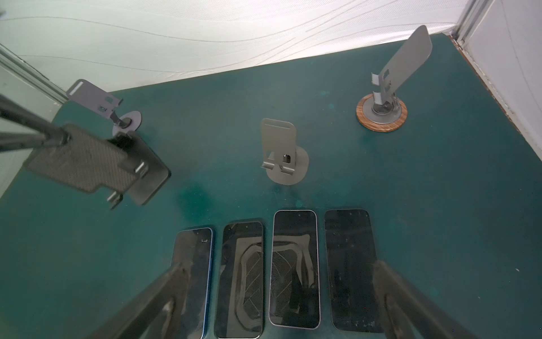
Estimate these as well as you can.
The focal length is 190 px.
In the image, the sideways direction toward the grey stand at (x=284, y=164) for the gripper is right.
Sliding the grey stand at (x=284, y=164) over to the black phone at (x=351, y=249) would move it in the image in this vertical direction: down.
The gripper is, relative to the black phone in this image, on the left.
